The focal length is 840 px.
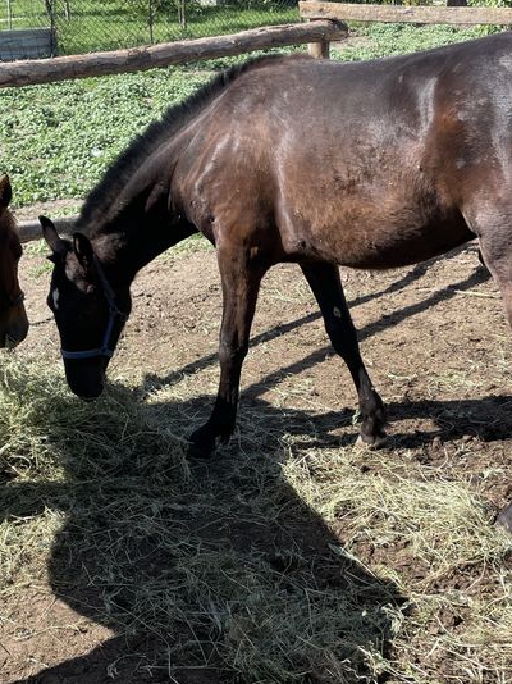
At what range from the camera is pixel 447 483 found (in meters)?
3.72

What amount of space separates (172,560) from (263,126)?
1960mm

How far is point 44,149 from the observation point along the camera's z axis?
1009 centimetres

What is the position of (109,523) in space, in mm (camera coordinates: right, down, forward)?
(-629, 778, 3524)

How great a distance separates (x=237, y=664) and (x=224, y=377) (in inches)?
65.5

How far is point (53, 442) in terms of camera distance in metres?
4.02

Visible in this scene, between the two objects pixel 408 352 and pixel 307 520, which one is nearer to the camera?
pixel 307 520

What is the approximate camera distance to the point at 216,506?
3657 mm

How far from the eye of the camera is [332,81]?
12.4 ft

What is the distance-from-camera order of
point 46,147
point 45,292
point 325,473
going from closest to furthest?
point 325,473 → point 45,292 → point 46,147

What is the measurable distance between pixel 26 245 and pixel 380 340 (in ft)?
10.8

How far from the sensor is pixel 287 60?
4115mm

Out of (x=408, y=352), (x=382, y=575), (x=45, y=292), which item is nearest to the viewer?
(x=382, y=575)

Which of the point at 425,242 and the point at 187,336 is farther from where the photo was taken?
the point at 187,336

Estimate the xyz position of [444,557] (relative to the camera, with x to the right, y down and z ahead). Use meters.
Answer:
(0.74, 0.84, 3.23)

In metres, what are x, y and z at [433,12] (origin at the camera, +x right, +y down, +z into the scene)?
(1.70, -3.15, 8.39)

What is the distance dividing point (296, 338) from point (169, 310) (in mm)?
1031

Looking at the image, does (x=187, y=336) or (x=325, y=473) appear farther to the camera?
(x=187, y=336)

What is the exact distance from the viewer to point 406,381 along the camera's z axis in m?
4.80

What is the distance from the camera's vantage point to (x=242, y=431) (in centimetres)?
430

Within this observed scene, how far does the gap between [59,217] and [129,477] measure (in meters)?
4.09

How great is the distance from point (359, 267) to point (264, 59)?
4.04 feet

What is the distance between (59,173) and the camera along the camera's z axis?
9205mm
